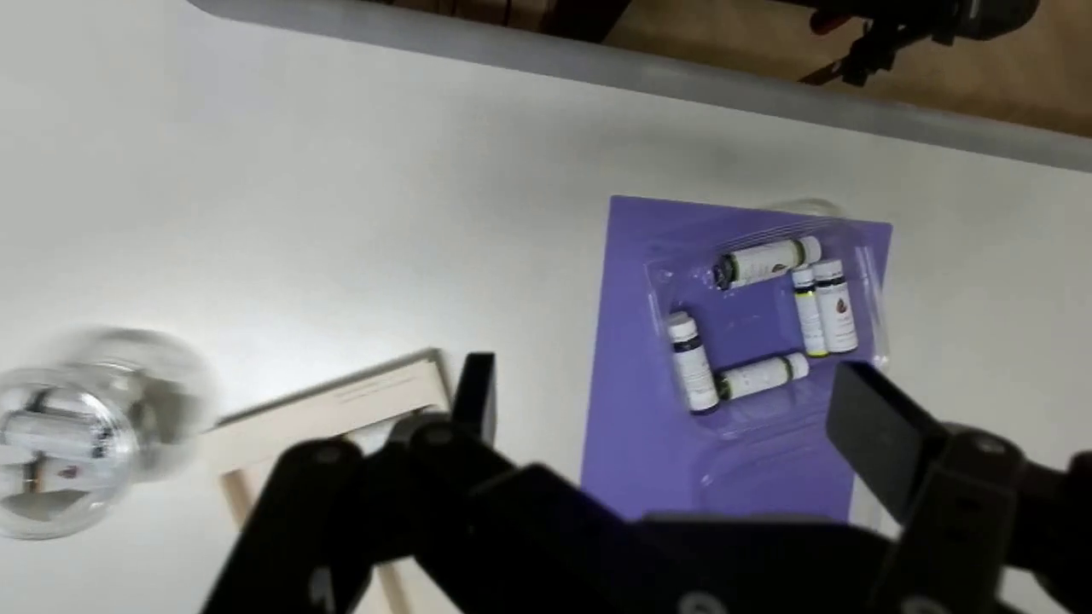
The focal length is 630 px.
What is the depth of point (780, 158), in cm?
54.4
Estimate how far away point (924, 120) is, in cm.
56.2
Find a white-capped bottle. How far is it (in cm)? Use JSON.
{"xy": [802, 274], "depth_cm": 53.0}
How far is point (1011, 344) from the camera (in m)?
0.60
